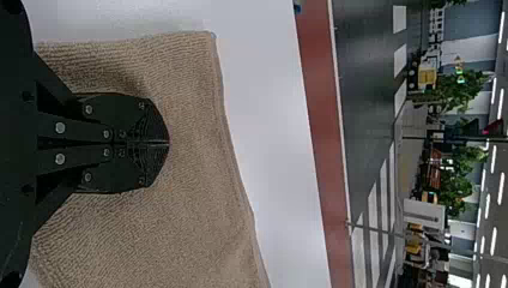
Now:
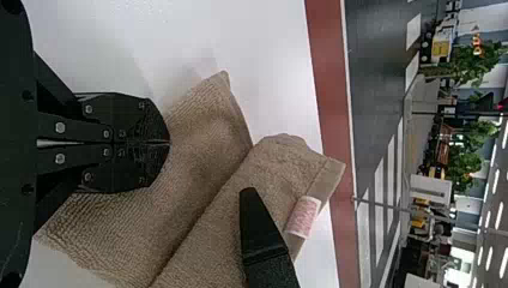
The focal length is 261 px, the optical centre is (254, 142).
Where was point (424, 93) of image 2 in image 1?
[413, 118]
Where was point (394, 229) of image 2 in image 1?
[390, 256]
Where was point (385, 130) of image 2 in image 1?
[376, 154]
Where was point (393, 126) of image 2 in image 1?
[385, 150]
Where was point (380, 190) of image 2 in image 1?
[374, 214]
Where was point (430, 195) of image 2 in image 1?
[424, 219]
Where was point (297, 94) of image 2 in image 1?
[290, 115]
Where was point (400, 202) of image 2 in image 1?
[395, 227]
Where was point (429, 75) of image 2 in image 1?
[417, 101]
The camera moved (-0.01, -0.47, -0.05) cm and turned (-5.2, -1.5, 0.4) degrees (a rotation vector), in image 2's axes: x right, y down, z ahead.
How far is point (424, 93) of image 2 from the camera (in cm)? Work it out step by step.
Match in image 1: (413, 118)
Lens distortion: small
Without the rotation = (413, 118) rotated by (5.2, 1.5, -0.4) degrees = (424, 92)
Parallax in y = 92 - 93 = -1 px, too small to triangulate
Estimated depth ≈ 765.3 cm
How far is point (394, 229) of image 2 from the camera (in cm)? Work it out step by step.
Match in image 1: (390, 256)
Lens distortion: small
Without the rotation = (390, 256) rotated by (5.2, 1.5, -0.4) degrees = (395, 229)
Parallax in x = 395 - 394 = 1 px, too small to triangulate
Estimated depth ≈ 637.5 cm
